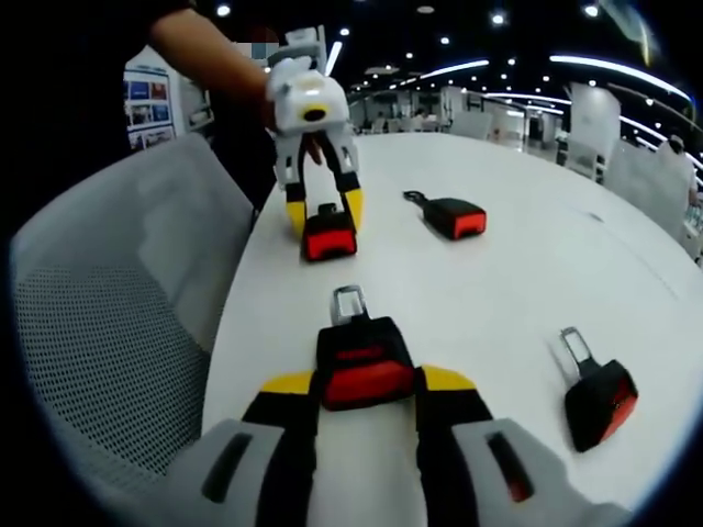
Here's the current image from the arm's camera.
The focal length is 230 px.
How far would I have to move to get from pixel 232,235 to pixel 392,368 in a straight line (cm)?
My estimate is 28.5 centimetres.
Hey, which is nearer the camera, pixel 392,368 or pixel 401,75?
It looks like pixel 392,368 is nearer.
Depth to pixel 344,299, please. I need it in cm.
Maybe 17.5 centimetres.
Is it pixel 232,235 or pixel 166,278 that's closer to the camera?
Pixel 166,278 is in front.
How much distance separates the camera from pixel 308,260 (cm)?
That's 22.8 centimetres.
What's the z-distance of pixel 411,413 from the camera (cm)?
10.3 centimetres.
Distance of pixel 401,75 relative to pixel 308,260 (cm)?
About 653.8 centimetres apart.
